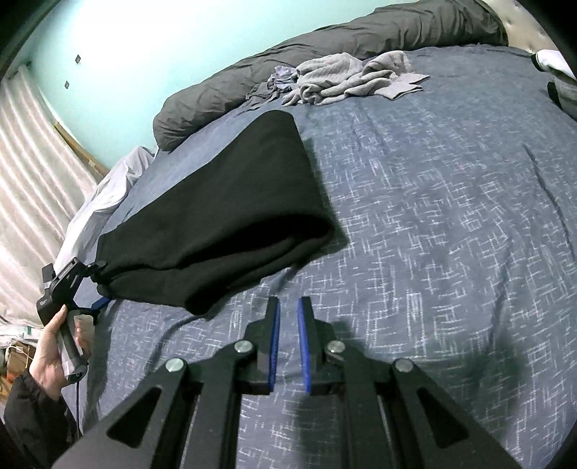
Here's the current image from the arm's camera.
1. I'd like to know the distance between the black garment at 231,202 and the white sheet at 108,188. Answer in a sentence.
It comes to 138.5 cm.
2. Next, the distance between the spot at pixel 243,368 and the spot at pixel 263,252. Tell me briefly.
Around 12.1 cm.
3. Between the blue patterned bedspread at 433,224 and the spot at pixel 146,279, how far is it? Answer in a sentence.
I get 31.6 cm.
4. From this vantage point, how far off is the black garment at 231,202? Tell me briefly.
19.9 cm.
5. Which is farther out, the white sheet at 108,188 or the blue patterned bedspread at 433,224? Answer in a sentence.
The white sheet is the farther one.
